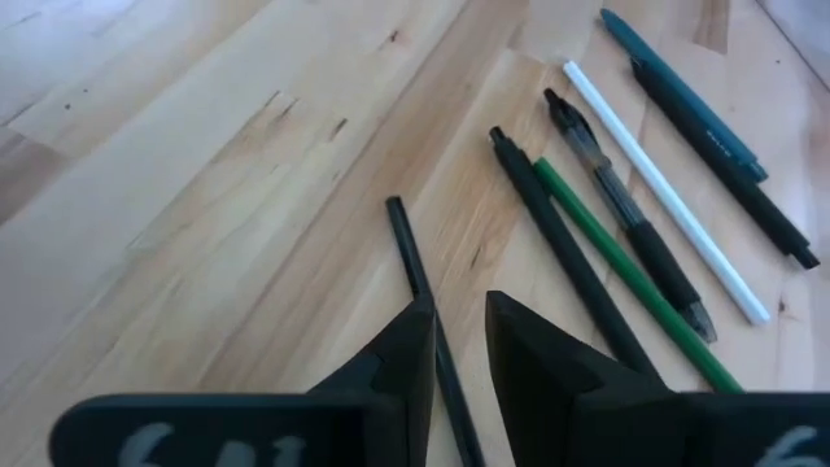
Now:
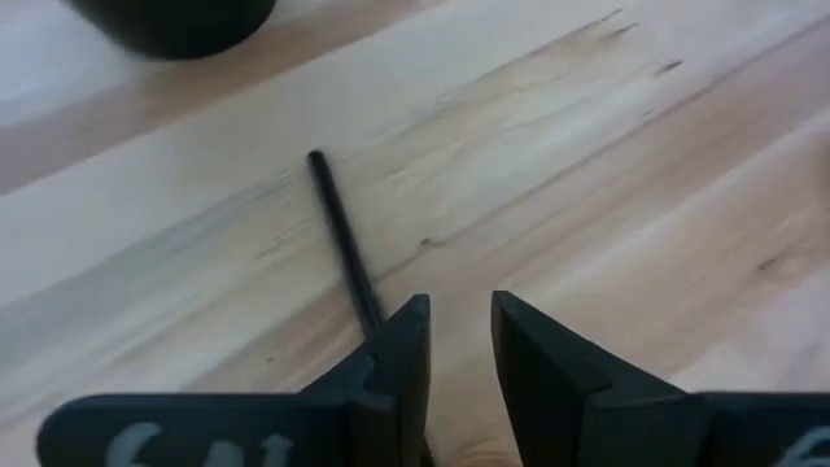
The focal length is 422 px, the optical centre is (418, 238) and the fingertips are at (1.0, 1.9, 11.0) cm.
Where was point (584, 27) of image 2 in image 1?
[251, 120]
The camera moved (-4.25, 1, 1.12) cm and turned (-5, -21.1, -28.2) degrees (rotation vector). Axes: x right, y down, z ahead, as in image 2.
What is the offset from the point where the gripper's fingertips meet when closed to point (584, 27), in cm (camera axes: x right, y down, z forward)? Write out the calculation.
Match in image 1: (251, 120)
Lens distortion: small
With the camera's turn undone = (251, 120) rotated by (5, 21.1, 28.2) degrees = (488, 59)
Disparity in x = 488 - 584 = -96 px
Pixels from centre = 488 - 418 = 70 px
Depth = (focal length * move right - pixels from centre * move ahead) / disparity = (422 * (-4.25) - 70 * 1.12) / (-96) = (-1793.5 - 78.4) / (-96) = -1871.9 / (-96) = 19.5 cm
Right of the camera = (x - centre x) * depth / focal length = (584 - 418) * 19.5 / 422 = 7.7 cm
Down from the camera = (y - centre y) * depth / focal length = (27 - 238) * 19.5 / 422 = -9.8 cm
Offset = (right, down, depth) - fingertips = (7.7, -9.8, 19.5) - (1.0, 1.9, 11.0) = (6.7, -11.7, 8.5) cm
If I closed now, would that point be between the fingertips? no
